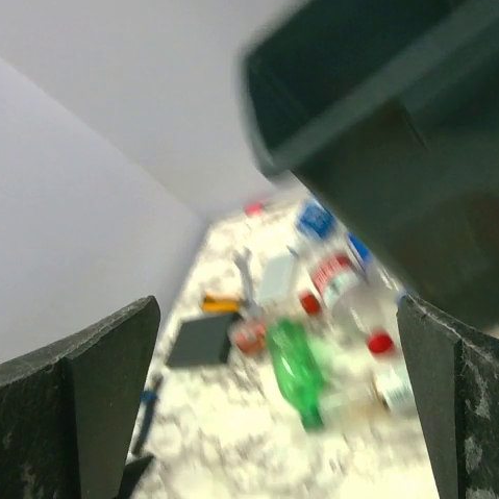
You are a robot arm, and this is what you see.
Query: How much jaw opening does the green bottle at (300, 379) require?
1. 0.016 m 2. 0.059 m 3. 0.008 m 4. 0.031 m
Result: 2
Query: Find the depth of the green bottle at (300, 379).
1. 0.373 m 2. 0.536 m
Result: 2
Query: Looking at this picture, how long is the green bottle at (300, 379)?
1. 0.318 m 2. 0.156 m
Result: 2
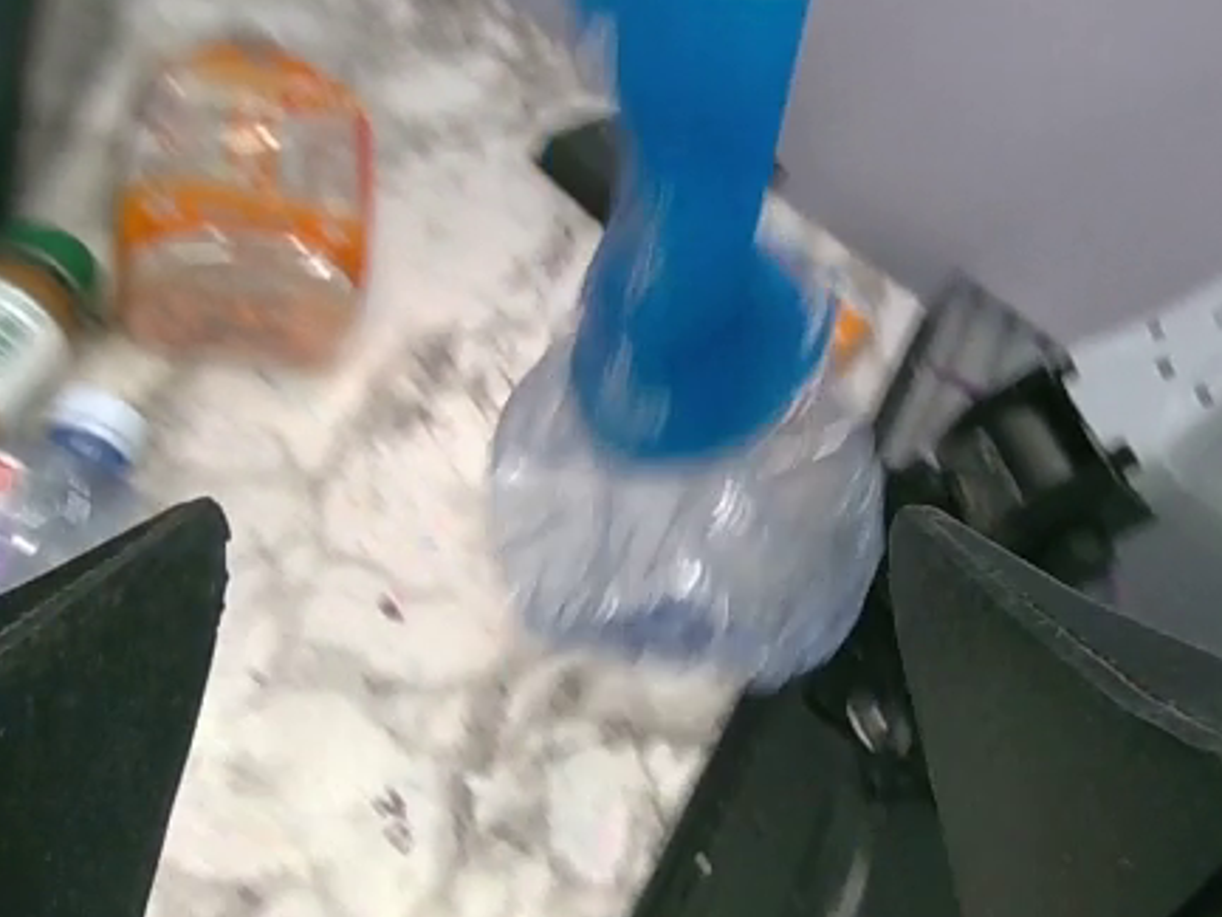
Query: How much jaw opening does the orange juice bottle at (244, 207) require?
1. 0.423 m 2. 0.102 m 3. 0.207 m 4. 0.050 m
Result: 2
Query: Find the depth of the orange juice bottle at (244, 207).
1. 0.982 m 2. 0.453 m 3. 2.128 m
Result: 2
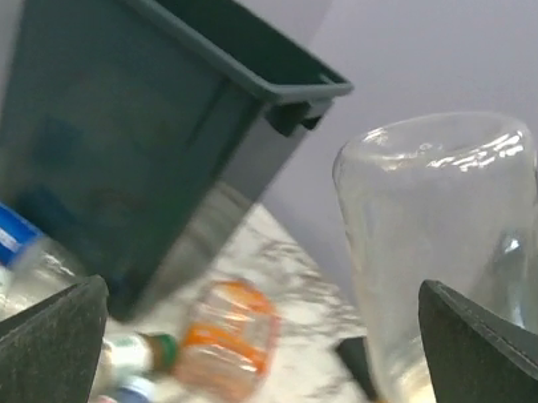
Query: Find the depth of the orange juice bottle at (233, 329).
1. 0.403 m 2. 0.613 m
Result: 2
